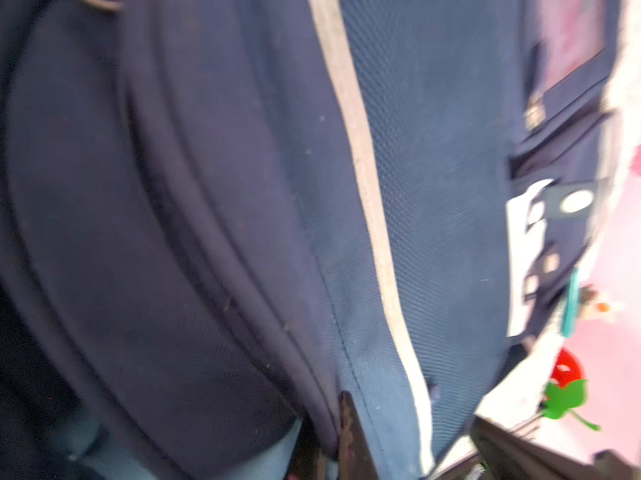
Question: Determine whether the spot at pixel (29, 62) is located at a distance greater than 3 centimetres from the camera.
Answer: yes

Question: Determine whether the spot at pixel (375, 231) is located at a distance greater than 20 centimetres from the camera.
Answer: no

Question: Determine whether the spot at pixel (452, 251) is located at a distance greater than 7.9 centimetres from the camera.
Answer: yes

